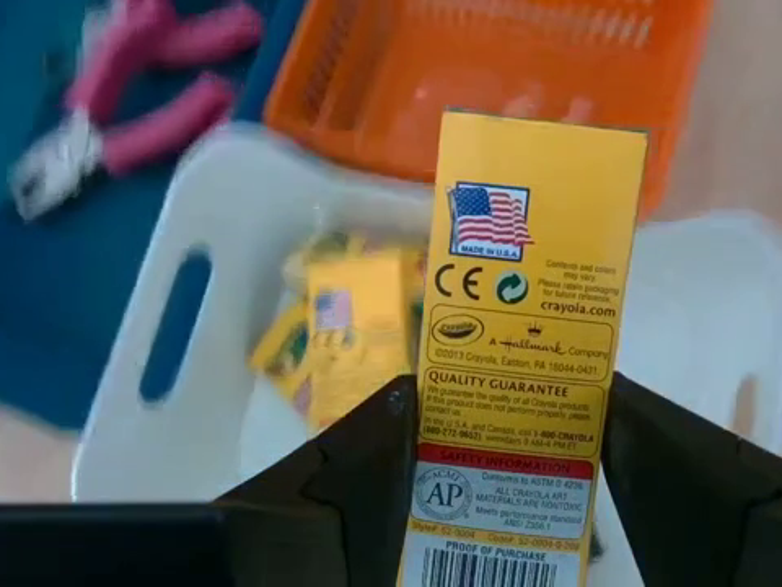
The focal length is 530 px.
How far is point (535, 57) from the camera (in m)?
0.249
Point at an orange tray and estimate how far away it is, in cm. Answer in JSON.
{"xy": [585, 62], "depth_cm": 24.5}
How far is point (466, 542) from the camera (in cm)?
9.8
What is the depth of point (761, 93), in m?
0.231
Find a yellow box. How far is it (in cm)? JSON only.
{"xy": [538, 180], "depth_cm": 9.1}
